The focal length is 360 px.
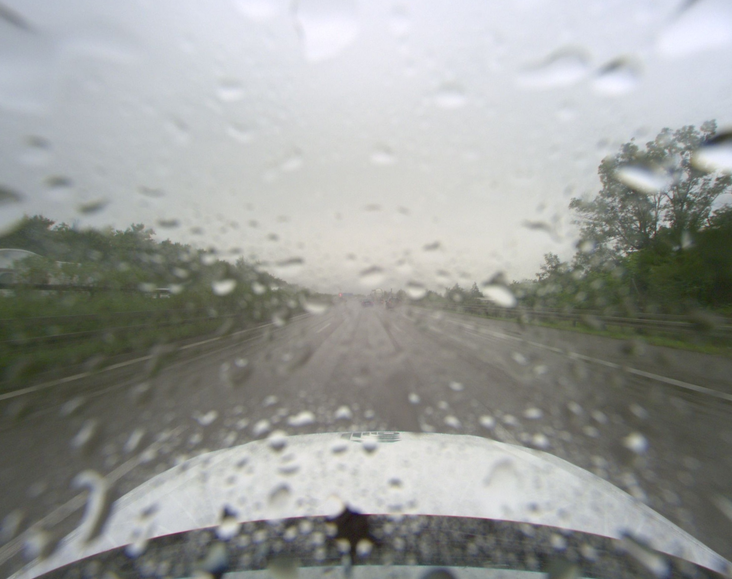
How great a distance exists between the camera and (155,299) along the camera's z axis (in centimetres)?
1537

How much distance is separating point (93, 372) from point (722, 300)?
18.4 m

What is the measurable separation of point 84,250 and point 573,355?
152 feet

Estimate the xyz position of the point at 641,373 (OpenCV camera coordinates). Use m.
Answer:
(5.41, 1.64, 7.06)

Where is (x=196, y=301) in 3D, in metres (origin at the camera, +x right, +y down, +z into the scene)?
(-7.30, 0.54, 15.42)

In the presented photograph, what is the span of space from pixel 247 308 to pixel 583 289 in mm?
20820

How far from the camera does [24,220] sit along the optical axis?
99.9 feet

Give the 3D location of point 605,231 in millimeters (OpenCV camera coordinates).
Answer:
(23646, -5592, 35912)

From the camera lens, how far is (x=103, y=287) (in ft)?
40.9

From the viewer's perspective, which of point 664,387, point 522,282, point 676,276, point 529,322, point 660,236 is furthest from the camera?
point 660,236

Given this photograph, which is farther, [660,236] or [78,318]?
[660,236]

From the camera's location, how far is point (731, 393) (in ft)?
18.3

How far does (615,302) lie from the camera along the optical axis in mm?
20785

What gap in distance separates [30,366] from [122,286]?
278 inches

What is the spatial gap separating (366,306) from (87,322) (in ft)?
132

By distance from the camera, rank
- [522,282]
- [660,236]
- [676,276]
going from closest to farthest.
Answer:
[676,276]
[522,282]
[660,236]

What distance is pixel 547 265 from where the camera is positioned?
40.6 meters

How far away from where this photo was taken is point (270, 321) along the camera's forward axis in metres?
24.7

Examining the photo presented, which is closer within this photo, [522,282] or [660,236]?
[522,282]

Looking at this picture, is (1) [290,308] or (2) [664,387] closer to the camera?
(2) [664,387]

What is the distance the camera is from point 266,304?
25.3 meters

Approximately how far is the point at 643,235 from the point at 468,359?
35747mm

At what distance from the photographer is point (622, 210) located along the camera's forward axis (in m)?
39.2
